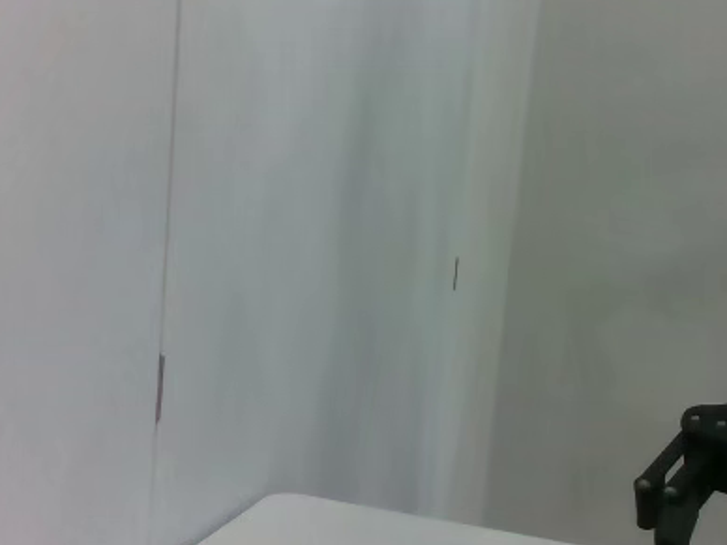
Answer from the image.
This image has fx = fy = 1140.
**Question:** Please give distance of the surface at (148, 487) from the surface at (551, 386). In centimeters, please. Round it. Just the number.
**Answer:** 114

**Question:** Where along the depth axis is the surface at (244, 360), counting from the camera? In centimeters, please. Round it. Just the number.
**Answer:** 85

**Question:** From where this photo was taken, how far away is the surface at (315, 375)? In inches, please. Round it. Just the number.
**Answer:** 39

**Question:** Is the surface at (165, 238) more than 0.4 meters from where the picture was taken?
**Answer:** yep

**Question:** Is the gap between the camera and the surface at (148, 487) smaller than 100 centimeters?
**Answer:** yep

